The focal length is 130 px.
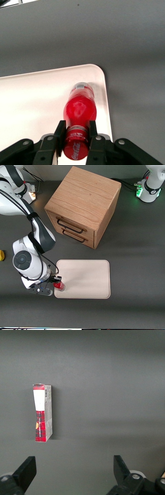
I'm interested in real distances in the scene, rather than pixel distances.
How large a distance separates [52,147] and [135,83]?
26.6 centimetres

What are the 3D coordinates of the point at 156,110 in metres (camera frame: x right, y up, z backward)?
(0.176, -0.068, -0.312)

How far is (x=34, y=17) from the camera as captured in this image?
33.2 cm

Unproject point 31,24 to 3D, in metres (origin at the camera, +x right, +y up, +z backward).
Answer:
(-0.129, 0.146, -0.334)

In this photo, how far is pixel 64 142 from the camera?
12.5 centimetres

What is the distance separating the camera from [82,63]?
1.068ft

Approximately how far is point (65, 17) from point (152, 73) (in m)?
0.250

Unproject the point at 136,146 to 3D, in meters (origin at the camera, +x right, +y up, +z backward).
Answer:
(0.040, -0.047, -0.097)

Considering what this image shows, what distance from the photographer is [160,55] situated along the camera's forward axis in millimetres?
303

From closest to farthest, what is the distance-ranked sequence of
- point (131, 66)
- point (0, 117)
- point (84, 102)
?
point (84, 102) < point (131, 66) < point (0, 117)

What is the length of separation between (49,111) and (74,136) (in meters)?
0.234

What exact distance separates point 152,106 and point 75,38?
0.247 meters

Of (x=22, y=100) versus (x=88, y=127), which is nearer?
(x=88, y=127)

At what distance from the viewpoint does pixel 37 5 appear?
12.96 inches

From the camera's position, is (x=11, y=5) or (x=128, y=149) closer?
(x=128, y=149)

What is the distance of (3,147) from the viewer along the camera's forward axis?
0.363m

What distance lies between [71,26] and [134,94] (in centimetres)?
22.4

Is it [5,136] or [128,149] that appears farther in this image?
[5,136]

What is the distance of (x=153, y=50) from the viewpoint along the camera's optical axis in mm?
304

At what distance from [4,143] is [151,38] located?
1.522ft

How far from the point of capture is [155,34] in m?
0.302

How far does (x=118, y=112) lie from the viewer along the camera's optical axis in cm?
32.3

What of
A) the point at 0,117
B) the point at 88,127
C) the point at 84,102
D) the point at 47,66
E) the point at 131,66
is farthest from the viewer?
the point at 0,117
